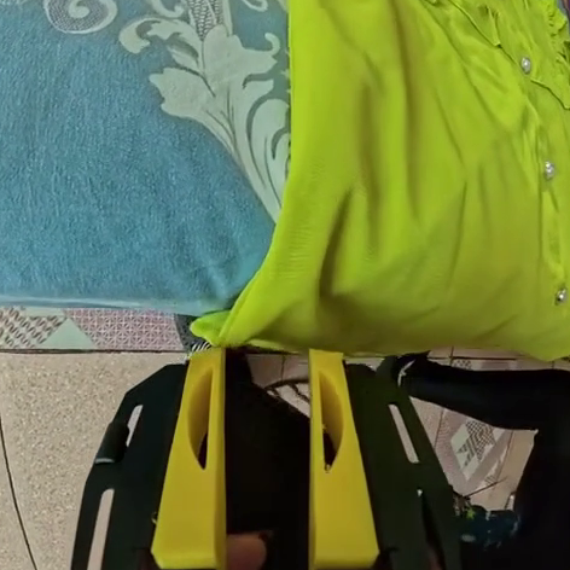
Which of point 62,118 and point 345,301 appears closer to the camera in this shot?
point 62,118

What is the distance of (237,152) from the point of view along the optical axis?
167 millimetres

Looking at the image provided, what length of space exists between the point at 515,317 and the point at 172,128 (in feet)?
1.12

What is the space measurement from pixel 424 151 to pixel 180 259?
172mm

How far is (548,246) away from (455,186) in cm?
19.4

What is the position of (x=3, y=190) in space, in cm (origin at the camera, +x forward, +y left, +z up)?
(12.0, 12.3, 5.0)

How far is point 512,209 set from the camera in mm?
269

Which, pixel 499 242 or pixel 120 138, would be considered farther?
pixel 499 242

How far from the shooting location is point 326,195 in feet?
0.58

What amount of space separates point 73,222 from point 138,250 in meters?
0.03

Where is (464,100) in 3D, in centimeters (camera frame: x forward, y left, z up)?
(25.0, -14.9, 16.2)

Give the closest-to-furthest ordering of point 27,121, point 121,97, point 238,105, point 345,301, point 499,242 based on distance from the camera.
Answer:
point 27,121
point 121,97
point 238,105
point 345,301
point 499,242

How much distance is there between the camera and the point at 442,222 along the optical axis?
0.731ft

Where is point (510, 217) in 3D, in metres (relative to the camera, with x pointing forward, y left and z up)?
(0.267, -0.197, 0.068)

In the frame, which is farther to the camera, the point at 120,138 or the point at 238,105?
the point at 238,105

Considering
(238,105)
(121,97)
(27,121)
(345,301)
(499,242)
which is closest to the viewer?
(27,121)

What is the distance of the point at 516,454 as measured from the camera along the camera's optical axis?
153.6cm

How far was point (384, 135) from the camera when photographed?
0.641 feet

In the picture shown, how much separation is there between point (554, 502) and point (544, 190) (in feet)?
1.41

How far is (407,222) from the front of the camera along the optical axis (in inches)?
8.18

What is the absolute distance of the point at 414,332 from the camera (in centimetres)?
26.7

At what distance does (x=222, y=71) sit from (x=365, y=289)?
151 mm

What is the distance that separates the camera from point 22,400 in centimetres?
58.8
